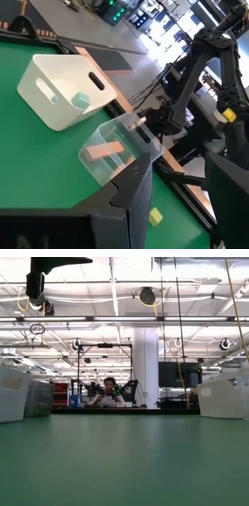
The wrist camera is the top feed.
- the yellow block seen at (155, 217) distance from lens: 49 centimeters
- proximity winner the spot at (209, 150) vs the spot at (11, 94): the spot at (11, 94)
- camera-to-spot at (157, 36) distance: 476 centimeters
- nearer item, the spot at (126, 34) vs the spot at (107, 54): the spot at (107, 54)
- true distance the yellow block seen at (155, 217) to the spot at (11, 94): 39 centimeters
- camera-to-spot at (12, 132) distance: 41 centimeters
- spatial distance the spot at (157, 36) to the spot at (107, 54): 178 centimeters
